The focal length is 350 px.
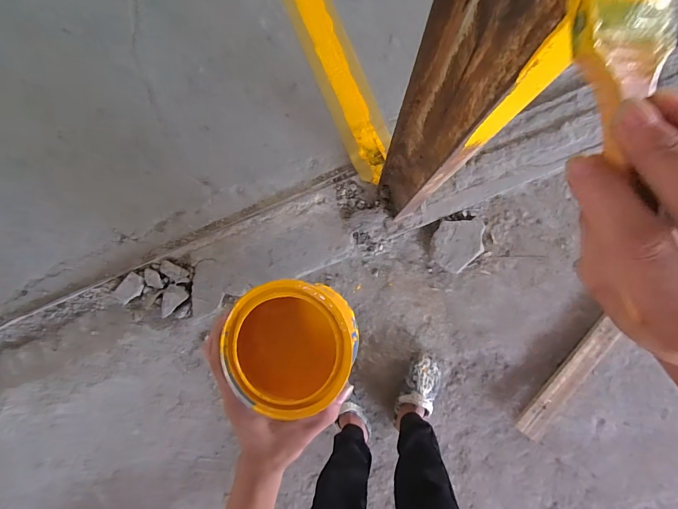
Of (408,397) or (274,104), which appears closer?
(408,397)

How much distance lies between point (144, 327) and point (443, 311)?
1.022m

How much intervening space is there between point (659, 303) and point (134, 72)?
1.536 metres

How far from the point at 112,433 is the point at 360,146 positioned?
4.156ft

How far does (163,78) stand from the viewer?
1.179 meters

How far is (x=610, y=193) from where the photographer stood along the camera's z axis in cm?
15.1

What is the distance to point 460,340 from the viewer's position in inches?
45.64

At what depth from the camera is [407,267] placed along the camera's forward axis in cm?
116.3

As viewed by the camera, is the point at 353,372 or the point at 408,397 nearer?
the point at 408,397

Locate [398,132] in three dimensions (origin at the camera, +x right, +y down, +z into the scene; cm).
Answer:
(11.1, -23.2, 68.0)

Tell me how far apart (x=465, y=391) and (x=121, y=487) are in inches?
47.41

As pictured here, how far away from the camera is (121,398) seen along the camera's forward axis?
1.171 m

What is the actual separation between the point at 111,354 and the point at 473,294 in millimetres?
1236

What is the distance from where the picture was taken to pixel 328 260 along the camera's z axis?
116.3cm

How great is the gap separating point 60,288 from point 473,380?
1458mm

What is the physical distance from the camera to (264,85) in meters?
1.185

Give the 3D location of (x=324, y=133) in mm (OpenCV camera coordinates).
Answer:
(-49, -400, 1173)

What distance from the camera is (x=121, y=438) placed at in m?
1.167

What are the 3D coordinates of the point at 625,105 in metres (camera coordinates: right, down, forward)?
(0.118, -0.061, 0.153)

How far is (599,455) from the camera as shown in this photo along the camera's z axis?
1.110 meters
